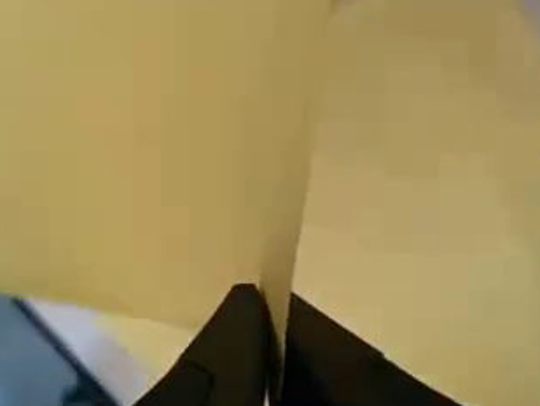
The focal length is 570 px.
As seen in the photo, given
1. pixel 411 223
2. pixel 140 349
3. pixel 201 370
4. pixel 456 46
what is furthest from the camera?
pixel 140 349

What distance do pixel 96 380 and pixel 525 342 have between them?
11.05 inches

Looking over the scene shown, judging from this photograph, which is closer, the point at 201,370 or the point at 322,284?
the point at 201,370

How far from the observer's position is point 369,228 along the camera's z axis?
27.3cm

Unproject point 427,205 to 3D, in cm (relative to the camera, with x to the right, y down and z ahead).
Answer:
(6.8, 0.1, 25.7)

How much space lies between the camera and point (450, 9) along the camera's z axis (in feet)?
0.683

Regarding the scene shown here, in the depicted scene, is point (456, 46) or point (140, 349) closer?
point (456, 46)

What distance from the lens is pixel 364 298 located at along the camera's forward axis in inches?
11.78

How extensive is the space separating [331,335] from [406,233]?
19.4cm

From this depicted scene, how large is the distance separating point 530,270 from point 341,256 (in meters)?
0.084

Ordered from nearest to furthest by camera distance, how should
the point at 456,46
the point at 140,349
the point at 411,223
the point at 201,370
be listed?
the point at 201,370
the point at 456,46
the point at 411,223
the point at 140,349

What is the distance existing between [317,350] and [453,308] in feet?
0.749

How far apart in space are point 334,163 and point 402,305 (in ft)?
0.294

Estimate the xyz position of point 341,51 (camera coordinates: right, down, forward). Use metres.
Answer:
(0.028, -0.059, 0.228)

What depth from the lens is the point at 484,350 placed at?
0.296 metres

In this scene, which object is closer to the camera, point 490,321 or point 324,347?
point 324,347

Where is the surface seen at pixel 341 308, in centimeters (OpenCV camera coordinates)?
(3.7, 5.7, 30.8)

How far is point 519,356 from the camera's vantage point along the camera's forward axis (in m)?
0.291

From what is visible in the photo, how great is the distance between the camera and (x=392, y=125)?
23.6 centimetres

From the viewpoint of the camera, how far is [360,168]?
0.824 ft

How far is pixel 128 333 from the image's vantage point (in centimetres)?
35.7

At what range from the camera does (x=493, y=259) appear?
0.867 ft

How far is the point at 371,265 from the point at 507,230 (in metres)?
0.064
